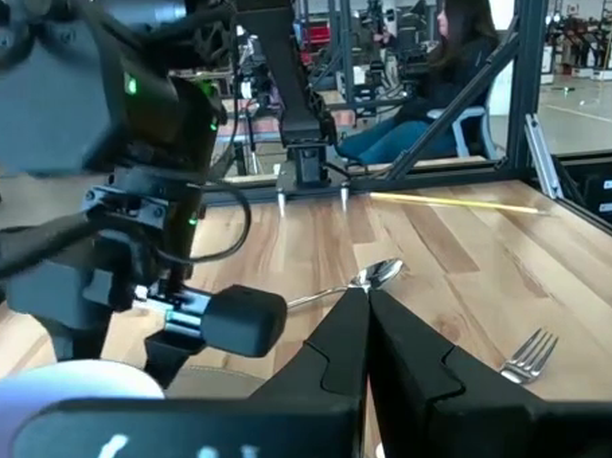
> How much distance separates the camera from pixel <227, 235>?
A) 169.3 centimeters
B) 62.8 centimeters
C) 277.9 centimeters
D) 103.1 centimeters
B)
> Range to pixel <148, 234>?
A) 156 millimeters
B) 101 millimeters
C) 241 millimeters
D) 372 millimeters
C)
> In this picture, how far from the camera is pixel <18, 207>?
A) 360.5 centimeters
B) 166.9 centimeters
A)
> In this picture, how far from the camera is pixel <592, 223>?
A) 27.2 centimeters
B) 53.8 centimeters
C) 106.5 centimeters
B)
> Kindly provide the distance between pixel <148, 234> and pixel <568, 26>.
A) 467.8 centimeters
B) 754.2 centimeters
A)
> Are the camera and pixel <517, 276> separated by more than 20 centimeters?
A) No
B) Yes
B)
